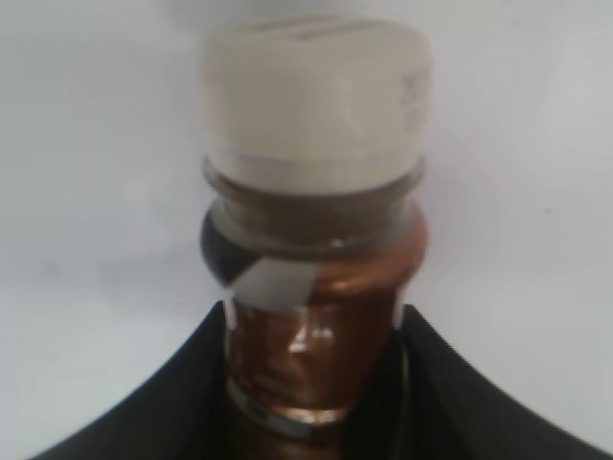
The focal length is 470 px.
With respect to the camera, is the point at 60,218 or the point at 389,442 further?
the point at 60,218

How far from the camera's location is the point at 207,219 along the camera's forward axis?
0.384ft

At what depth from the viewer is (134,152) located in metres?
0.109

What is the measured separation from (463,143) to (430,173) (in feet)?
0.034

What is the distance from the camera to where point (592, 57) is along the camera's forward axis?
0.104m

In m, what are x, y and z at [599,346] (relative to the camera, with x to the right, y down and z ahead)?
(0.096, 0.043, 0.156)

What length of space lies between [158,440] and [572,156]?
11.0 cm

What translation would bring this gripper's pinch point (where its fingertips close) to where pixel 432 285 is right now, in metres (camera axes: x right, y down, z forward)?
(0.034, -0.011, 0.017)

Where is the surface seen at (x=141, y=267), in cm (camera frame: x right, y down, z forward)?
(-4.5, 1.4, 12.7)

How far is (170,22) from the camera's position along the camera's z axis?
95 millimetres

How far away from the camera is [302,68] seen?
0.318ft

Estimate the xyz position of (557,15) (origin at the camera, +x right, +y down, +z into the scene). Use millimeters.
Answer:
(52, -41, 99)

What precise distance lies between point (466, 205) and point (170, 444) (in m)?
0.091

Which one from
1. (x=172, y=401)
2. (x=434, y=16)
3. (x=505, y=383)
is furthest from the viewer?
(x=505, y=383)

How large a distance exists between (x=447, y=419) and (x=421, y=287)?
0.067 meters

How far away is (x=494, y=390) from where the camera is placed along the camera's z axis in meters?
0.080

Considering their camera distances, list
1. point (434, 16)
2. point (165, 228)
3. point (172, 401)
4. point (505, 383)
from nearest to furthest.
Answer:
point (172, 401) < point (434, 16) < point (165, 228) < point (505, 383)

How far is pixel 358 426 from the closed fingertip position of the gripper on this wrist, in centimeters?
4.1

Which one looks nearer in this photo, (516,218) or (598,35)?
(598,35)

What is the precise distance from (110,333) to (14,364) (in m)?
0.033

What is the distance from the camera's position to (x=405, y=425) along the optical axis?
9.5 cm

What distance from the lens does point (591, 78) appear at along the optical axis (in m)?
0.107

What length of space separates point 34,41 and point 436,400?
0.101m

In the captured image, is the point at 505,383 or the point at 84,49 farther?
the point at 505,383

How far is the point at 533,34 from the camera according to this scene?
0.330 ft

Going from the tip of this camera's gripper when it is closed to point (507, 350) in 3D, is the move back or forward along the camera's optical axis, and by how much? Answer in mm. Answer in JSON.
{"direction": "forward", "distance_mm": 34}

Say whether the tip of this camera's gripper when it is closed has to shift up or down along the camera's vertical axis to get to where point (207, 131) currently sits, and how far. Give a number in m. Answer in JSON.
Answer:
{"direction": "up", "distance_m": 0.050}
